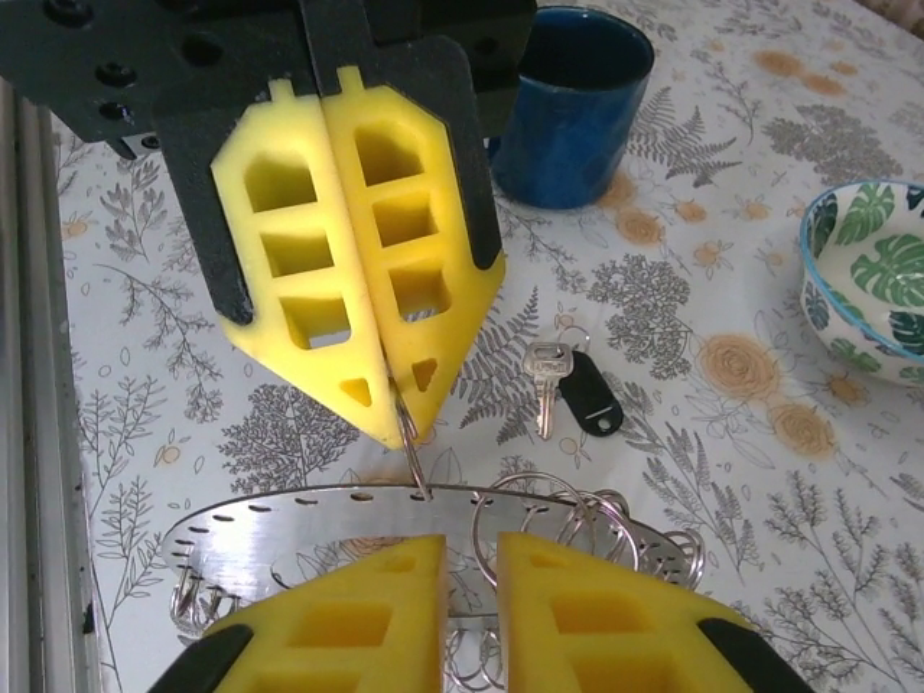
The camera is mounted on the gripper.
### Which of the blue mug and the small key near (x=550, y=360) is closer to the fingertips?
The small key

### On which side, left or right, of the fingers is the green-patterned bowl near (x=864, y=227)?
Right

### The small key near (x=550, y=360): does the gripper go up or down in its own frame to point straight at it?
Down

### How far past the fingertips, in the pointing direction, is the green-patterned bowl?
About 23.2 centimeters

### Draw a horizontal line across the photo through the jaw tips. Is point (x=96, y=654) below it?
Yes

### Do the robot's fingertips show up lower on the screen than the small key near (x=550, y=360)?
Yes

